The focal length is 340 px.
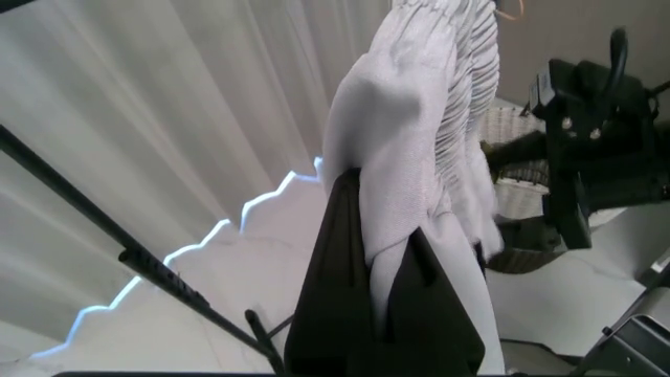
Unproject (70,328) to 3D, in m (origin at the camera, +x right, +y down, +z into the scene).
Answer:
(-1.050, 0.554, 1.353)

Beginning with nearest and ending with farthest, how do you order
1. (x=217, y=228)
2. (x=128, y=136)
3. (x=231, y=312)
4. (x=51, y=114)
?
1. (x=51, y=114)
2. (x=128, y=136)
3. (x=231, y=312)
4. (x=217, y=228)

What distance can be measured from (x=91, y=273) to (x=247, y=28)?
107.5cm

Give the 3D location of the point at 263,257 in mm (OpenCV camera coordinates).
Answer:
(-286, 277, 1412)

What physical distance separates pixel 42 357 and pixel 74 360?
0.157m

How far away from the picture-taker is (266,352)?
107.0 cm

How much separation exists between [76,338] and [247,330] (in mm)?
728

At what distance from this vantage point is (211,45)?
107.7 cm

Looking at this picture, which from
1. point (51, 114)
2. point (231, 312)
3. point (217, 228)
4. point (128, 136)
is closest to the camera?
point (51, 114)

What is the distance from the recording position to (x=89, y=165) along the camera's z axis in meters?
1.074

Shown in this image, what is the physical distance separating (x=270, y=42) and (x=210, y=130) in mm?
382

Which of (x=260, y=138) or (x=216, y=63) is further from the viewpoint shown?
(x=260, y=138)

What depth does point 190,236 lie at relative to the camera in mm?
1474

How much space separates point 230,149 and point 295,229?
0.430 meters

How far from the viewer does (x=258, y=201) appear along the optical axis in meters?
1.597

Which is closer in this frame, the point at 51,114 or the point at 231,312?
the point at 51,114

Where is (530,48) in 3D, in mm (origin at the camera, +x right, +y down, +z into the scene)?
(868, -622, 1480)

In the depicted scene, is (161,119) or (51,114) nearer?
(51,114)

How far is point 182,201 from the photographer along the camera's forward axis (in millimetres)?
1357

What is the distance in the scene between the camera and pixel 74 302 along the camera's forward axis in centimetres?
133.0

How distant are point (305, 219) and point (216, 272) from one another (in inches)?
16.93

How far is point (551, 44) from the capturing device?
1.410 m

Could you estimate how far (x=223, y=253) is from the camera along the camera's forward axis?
4.801 feet
